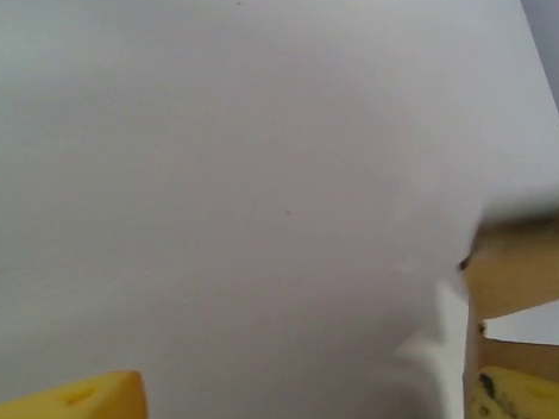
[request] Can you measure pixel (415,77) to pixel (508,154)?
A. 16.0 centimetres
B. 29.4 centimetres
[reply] A.
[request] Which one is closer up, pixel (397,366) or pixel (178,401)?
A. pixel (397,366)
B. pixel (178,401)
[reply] B.
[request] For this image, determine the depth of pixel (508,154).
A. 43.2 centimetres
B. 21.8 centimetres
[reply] A.
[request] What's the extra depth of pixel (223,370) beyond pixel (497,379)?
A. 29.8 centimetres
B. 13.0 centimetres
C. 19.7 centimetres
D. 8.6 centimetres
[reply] D.
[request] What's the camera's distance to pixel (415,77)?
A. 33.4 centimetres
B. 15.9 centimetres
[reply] A.
